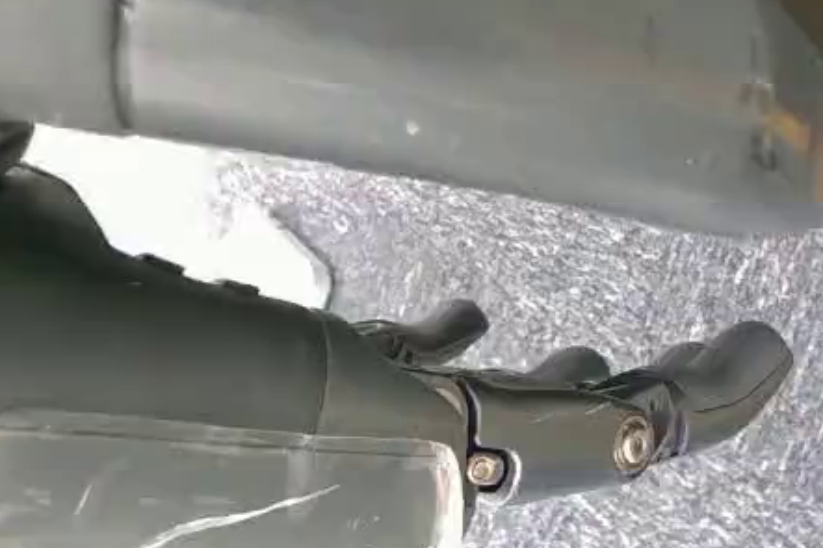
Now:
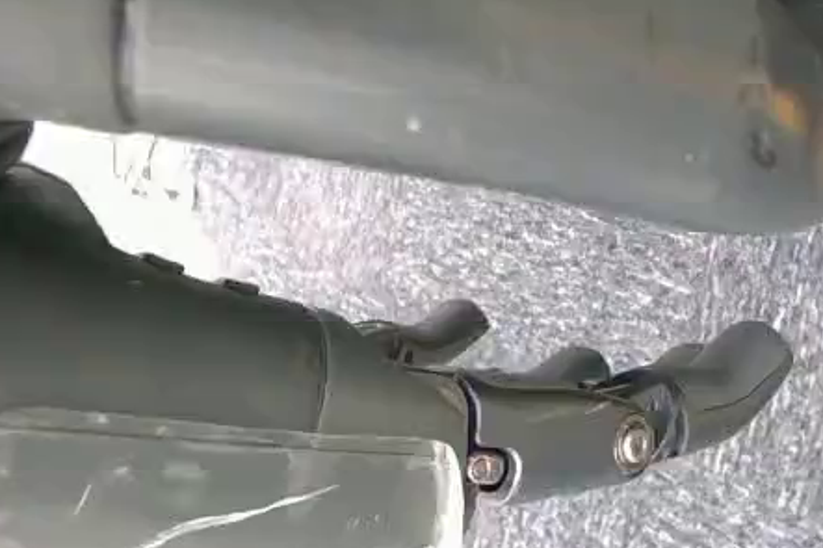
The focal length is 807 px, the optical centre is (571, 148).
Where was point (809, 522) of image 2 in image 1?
[746, 461]
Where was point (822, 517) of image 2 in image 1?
[759, 457]
